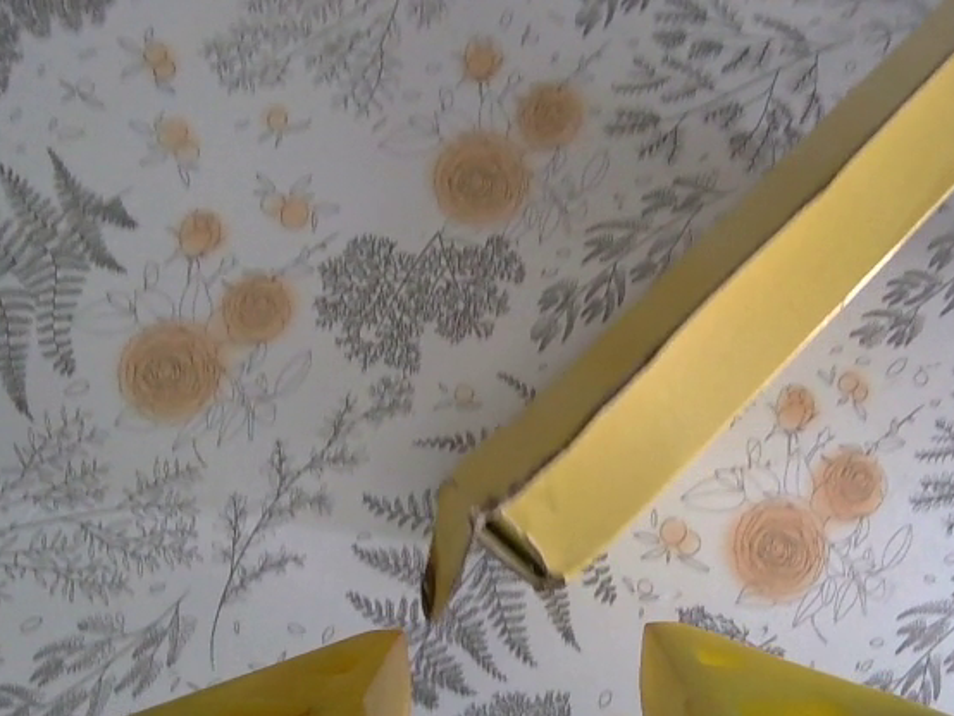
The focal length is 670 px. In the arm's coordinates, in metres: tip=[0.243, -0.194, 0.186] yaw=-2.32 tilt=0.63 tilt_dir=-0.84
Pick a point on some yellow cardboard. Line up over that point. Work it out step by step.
Yellow cardboard: pixel (560, 481)
Going straight down, the gripper lands at: (495, 577)
Error right in the image ≈ 0.008 m
Error up in the image ≈ 0.027 m
Image right, in the arm's axes = (cos(yaw), sin(yaw)) = (cos(-2.32), sin(-2.32)) = (-0.681, -0.732)
Image up, in the arm's axes = (-sin(yaw), cos(yaw)) = (0.732, -0.681)
Move = error right × image right + error up × image up = 0.008 × (-0.681, -0.732) + 0.027 × (0.732, -0.681) = (0.014, -0.024) m
Target = tip + move = (0.243, -0.194) + (0.014, -0.024) = (0.257, -0.218) m
Distance to move = √(0.014² + (-0.024)²) = 0.028 m
Already lined up (within 0.02 m)? 0.028 ≥ 0.02, so no
